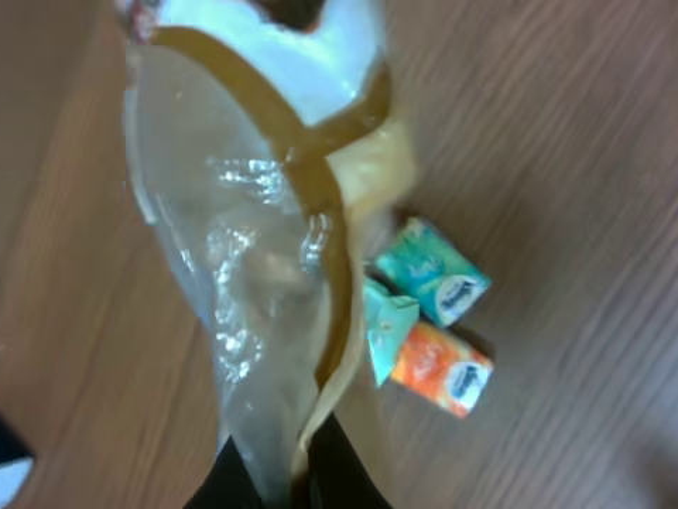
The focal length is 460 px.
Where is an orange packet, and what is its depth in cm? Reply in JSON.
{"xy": [442, 369], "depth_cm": 35.3}
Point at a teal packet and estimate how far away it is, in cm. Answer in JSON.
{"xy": [421, 262], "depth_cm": 35.2}
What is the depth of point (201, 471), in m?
0.465
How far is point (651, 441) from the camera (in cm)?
32.9
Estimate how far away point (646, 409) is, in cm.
32.9
